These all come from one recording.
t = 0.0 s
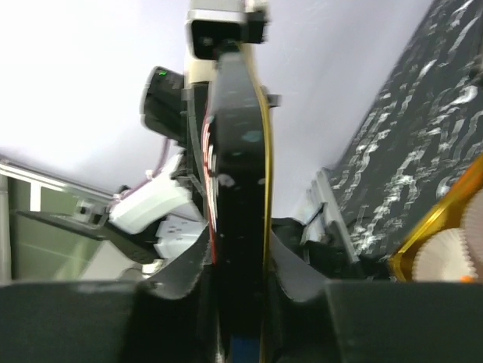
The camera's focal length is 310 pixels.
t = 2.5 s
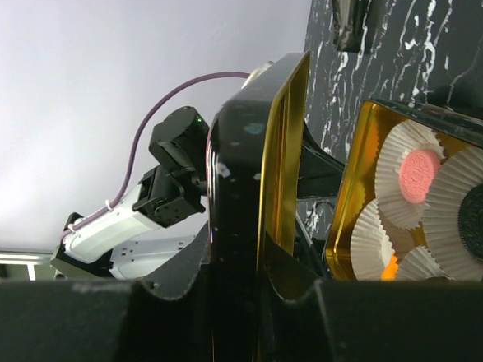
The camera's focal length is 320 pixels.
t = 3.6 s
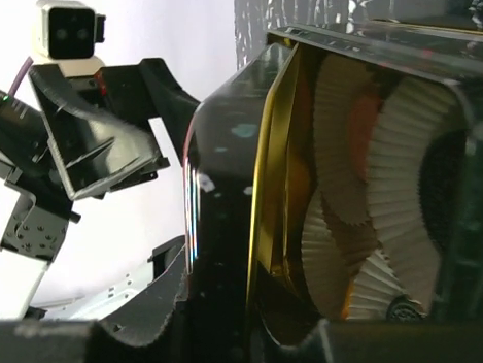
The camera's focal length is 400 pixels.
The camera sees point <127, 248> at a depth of 83.4 cm.
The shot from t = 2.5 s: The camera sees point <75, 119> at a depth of 76.8 cm.
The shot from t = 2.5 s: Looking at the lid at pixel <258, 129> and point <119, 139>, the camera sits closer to the lid at pixel <258, 129>.
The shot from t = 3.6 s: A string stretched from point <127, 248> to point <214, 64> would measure 41.2 cm.
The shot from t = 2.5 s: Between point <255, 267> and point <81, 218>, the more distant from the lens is point <81, 218>.
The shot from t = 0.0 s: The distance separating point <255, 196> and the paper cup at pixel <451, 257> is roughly 34.3 cm.
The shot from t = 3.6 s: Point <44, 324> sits 3.3 cm from the camera.
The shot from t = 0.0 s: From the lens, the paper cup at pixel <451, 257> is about 32.6 cm away.
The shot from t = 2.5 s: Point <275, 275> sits 8.1 cm from the camera.
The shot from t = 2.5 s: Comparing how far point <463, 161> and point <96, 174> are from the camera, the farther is point <96, 174>.
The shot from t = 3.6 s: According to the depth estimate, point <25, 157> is 35.4 cm from the camera.
